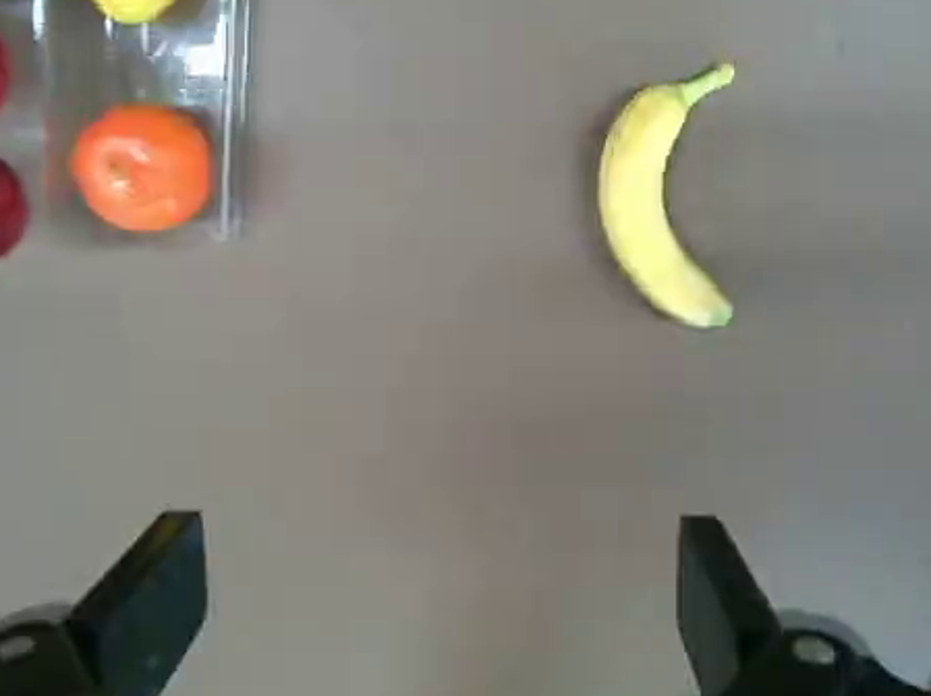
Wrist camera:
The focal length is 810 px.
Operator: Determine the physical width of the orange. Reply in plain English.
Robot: The orange: about 75 millimeters.
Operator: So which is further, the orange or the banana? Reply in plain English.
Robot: The banana sits farther back.
